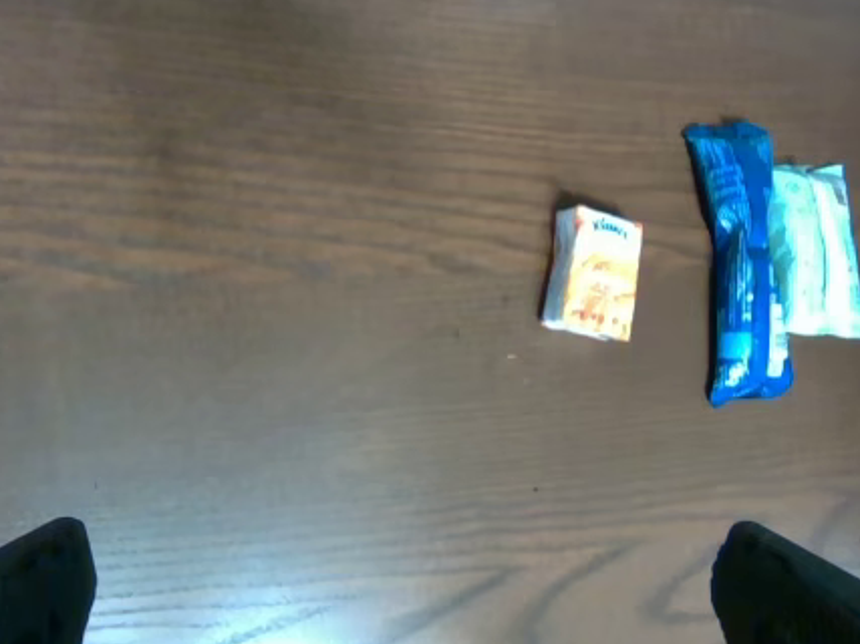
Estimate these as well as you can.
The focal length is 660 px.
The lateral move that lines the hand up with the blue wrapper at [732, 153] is 227 millimeters right.
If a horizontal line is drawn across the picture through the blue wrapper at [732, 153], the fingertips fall below it.
